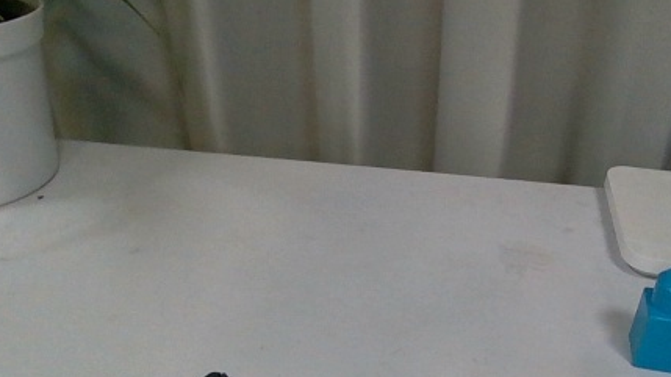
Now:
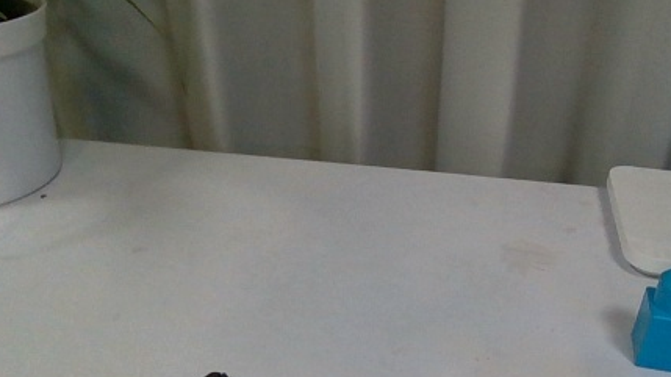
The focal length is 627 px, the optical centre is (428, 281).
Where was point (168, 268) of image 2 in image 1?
[165, 269]
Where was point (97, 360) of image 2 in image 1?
[95, 362]
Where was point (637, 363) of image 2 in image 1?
[634, 364]
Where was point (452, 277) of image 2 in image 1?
[450, 278]
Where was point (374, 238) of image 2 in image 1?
[372, 239]
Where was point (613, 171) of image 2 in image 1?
[611, 171]
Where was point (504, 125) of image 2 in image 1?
[502, 126]
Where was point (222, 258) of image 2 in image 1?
[220, 259]
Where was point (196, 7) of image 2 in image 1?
[193, 7]
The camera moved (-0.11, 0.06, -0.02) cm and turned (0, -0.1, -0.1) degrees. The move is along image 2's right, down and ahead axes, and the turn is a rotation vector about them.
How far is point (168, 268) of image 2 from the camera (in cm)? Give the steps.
Same point in image 1: (165, 269)
Lens distortion: small
Corrected for the turn = (165, 269) rotated by (0, 0.1, 0.1) degrees = (166, 269)
Parallax in x = 166 - 168 = -2 px, too small to triangulate
Depth by eye ≈ 45.8 cm
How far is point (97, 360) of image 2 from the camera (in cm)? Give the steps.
Same point in image 1: (95, 362)
Lens distortion: small
Corrected for the turn = (95, 362) rotated by (0, 0.1, 0.1) degrees = (96, 361)
Parallax in x = 96 - 97 = -1 px, too small to triangulate
Depth by eye ≈ 37.1 cm
